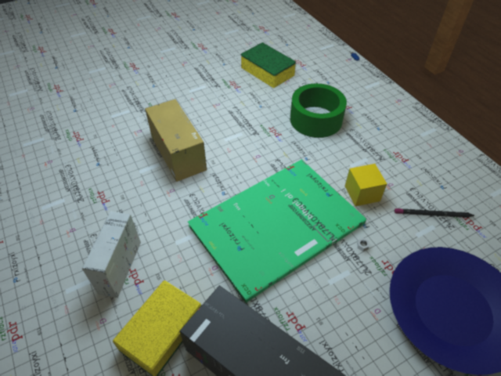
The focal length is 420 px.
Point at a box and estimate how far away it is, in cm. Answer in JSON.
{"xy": [112, 254], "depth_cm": 53.8}
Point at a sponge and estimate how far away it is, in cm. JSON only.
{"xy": [268, 64], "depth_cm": 86.7}
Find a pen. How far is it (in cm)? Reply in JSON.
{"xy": [433, 213], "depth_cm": 66.1}
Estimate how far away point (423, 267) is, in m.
0.597
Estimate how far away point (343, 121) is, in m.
0.810
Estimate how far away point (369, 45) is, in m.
2.122
